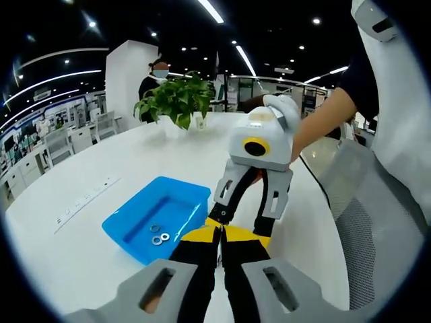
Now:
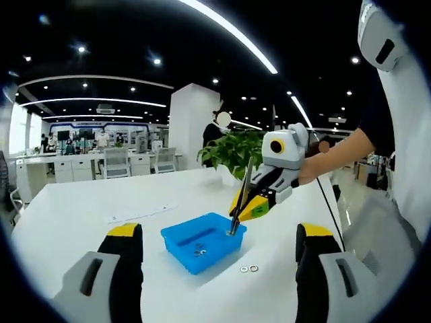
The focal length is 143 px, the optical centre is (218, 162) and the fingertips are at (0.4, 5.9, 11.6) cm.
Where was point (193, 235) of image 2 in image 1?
[144, 215]
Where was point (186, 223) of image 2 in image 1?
[131, 202]
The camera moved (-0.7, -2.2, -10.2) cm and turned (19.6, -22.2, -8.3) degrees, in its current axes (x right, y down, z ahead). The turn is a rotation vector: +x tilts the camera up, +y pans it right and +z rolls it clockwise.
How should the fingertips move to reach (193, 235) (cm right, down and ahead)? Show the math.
In image 1: (144, 215)
Lens distortion: too large to triangulate
Estimated depth ≈ 33.2 cm
Right of the camera ≈ -6.4 cm
Down from the camera ≈ 19.0 cm
Offset = (right, down, depth) − fingertips = (-6.4, 19.0, 33.2) − (0.4, 5.9, 11.6) = (-6.8, 13.1, 21.6) cm
Between the fingers? no
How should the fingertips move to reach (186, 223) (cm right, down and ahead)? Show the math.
In image 1: (131, 202)
Lens distortion: too large to triangulate
Estimated depth ≈ 32.1 cm
Right of the camera ≈ -7.7 cm
Down from the camera ≈ 15.2 cm
Offset = (right, down, depth) − fingertips = (-7.7, 15.2, 32.1) − (0.4, 5.9, 11.6) = (-8.1, 9.3, 20.5) cm
Between the fingers? no
